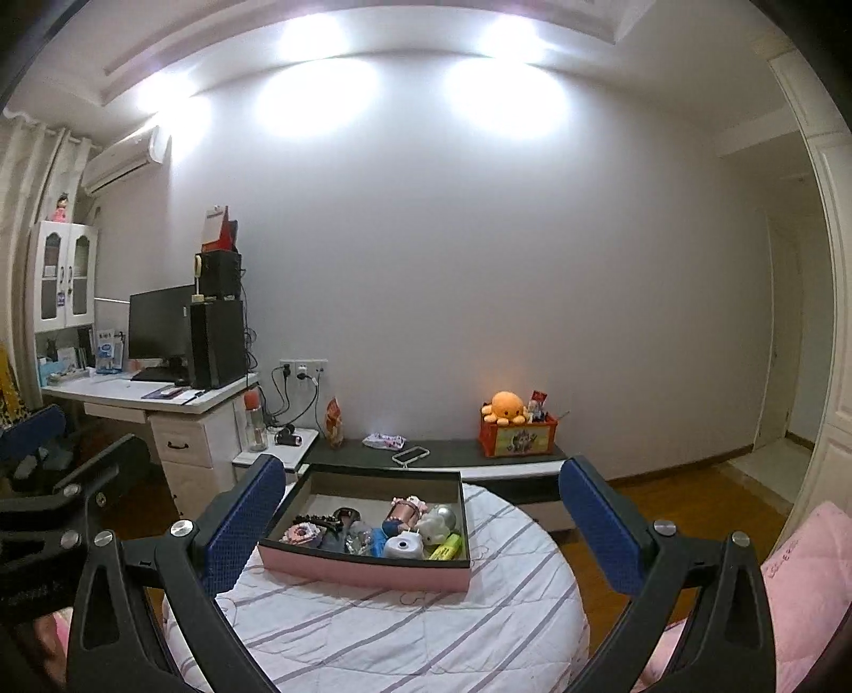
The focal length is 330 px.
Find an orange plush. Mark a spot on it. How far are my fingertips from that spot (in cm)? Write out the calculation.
Where the fingertips would meet: at (422, 455), depth ~ 12.9 cm
Orange plush: at (507, 408), depth ~ 135.7 cm
Forward = object depth - fingertip depth = 135.7 - 12.9 = 122.8 cm
Right of the fingertips ~ 36.8 cm
Down from the fingertips ~ 14.6 cm
Total distance = sqrt(forward**2 + right**2 + down**2) = sqrt(122.8**2 + 36.8**2 + 14.6**2) = 129.0 cm
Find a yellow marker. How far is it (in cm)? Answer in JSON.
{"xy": [451, 547], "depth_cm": 41.2}
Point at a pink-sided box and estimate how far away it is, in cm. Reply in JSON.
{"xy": [326, 487], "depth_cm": 56.5}
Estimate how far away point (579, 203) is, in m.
1.40
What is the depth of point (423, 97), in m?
1.27
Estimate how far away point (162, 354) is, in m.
1.29
